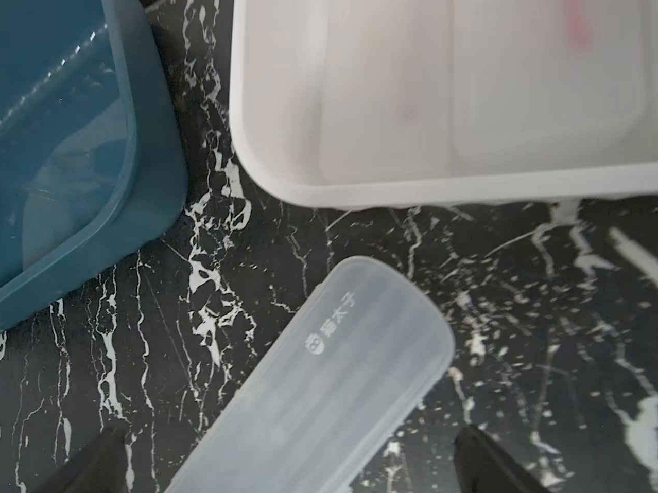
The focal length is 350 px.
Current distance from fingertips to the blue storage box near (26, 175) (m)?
0.395 m

